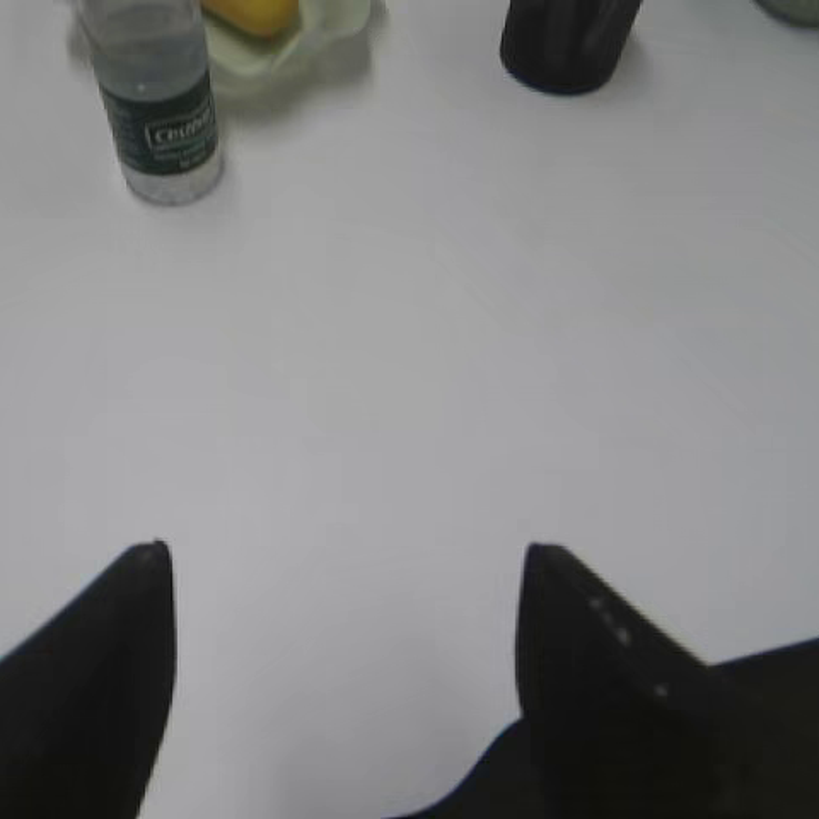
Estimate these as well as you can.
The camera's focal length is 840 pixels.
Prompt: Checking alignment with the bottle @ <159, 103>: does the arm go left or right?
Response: left

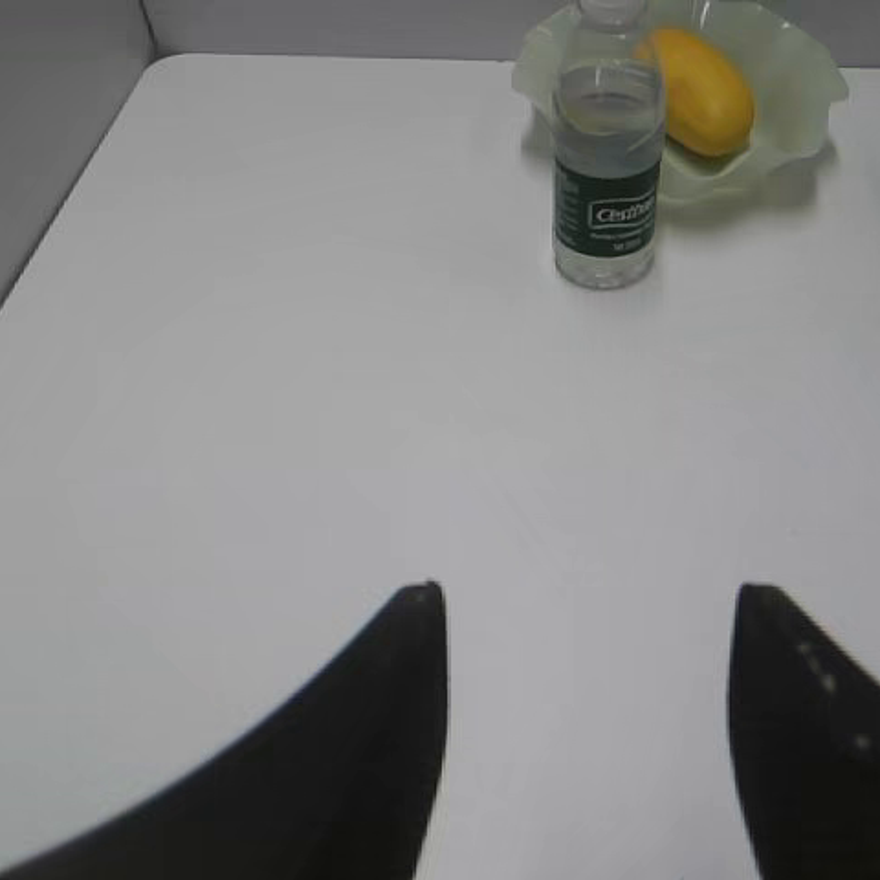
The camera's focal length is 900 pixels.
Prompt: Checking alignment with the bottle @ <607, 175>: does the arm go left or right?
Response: right

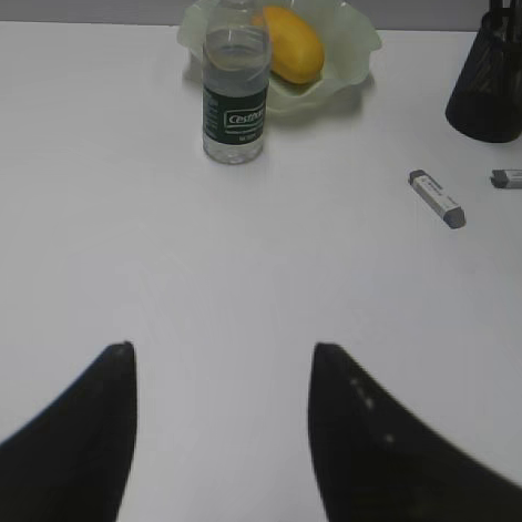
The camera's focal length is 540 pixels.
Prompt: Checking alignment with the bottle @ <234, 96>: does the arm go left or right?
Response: right

